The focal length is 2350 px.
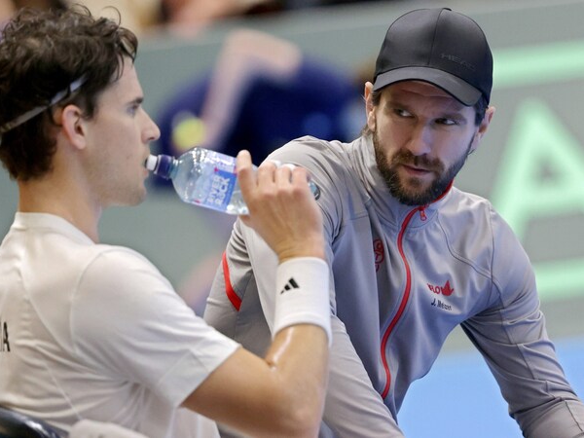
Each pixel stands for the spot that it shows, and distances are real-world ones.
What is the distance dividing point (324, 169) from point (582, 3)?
702cm

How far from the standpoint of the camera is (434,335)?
670 cm

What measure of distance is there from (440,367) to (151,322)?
8550 millimetres

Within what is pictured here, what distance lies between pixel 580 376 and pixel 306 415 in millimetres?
7760

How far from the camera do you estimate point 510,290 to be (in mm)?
6618

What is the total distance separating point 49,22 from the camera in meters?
4.89

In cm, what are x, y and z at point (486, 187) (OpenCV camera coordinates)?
(108, -18, 1308)

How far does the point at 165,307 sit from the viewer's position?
452 cm

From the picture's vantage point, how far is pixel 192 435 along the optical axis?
5.04m

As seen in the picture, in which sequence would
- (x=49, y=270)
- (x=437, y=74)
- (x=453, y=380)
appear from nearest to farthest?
1. (x=49, y=270)
2. (x=437, y=74)
3. (x=453, y=380)

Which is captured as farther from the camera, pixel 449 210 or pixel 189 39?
pixel 189 39

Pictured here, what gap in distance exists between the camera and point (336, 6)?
44.4 ft

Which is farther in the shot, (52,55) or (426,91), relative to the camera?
(426,91)

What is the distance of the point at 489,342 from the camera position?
6.79 metres

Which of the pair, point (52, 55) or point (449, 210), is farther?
point (449, 210)

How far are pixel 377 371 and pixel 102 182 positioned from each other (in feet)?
5.30

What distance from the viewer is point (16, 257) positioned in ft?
15.9

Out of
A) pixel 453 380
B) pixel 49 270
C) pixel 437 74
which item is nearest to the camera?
pixel 49 270

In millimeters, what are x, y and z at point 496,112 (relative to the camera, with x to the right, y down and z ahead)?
(1145, -596, 13142)

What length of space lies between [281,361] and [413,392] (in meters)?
7.87

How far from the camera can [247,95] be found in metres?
13.0

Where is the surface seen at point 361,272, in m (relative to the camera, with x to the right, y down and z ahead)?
(0.18, 0.14, 6.25)

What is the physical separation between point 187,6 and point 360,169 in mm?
7743
